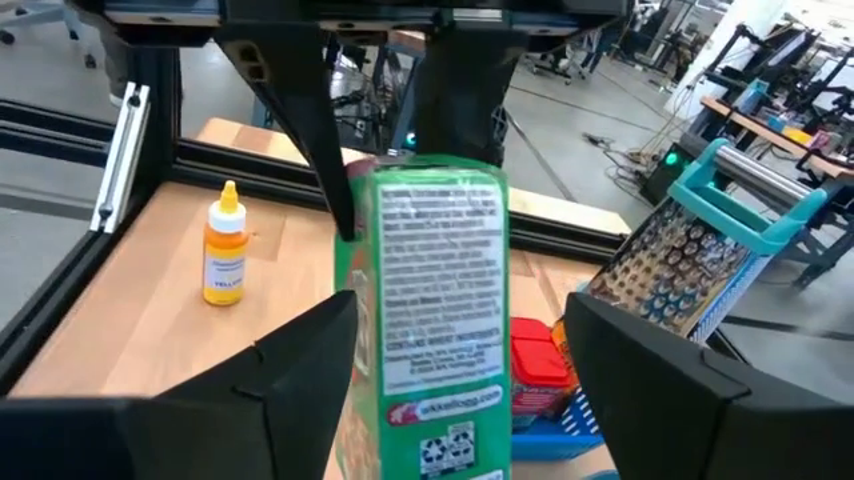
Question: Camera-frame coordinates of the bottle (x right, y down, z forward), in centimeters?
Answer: (-15.8, 0.1, 34.7)

